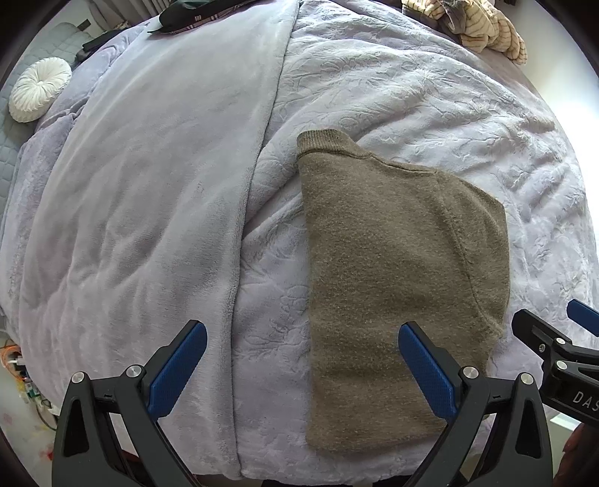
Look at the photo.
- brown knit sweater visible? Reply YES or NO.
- YES
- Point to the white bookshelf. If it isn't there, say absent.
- absent
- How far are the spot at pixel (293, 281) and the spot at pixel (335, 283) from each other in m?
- roughly 0.042 m
